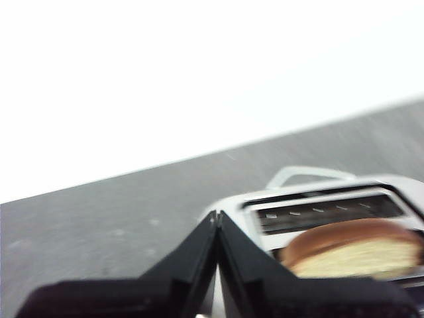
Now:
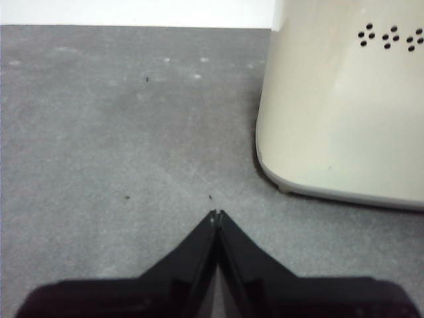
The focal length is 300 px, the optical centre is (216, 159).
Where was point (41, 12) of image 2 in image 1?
out of view
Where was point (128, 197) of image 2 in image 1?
out of view
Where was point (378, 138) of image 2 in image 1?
out of view
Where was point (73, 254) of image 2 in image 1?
out of view
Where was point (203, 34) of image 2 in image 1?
[147, 181]
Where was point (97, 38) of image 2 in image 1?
[46, 219]
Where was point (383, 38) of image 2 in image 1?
out of view
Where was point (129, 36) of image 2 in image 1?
[77, 206]
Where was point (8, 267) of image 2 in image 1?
out of view
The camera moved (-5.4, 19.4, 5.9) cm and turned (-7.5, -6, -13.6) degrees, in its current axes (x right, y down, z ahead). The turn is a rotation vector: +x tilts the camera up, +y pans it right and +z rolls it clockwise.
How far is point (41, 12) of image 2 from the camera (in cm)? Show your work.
Same point in image 1: out of view, so can't triangulate
Estimated depth ≈ 62.6 cm
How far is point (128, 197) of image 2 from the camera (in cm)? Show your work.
Same point in image 1: out of view, so can't triangulate
Estimated depth ≈ 26.0 cm
